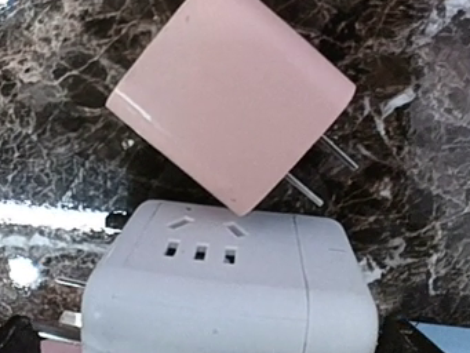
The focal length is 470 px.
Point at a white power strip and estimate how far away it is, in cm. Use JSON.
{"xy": [230, 327], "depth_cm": 8.0}
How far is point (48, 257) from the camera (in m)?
0.14
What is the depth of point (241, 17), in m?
0.10
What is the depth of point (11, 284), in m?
0.15
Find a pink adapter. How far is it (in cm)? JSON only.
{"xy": [228, 93], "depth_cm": 10.1}
